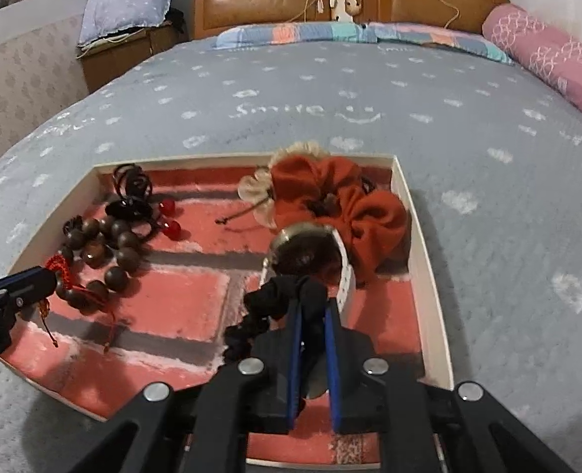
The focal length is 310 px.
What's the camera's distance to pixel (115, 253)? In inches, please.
about 9.5 inches
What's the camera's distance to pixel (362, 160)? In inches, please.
about 10.4 inches
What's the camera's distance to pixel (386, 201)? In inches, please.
about 7.9 inches
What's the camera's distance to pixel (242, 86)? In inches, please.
about 23.4 inches
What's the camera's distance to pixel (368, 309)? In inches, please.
about 7.4 inches
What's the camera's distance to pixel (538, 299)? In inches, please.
about 6.7 inches
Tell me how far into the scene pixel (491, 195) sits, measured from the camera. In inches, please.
about 10.5 inches
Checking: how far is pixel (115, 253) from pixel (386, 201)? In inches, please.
about 8.9 inches
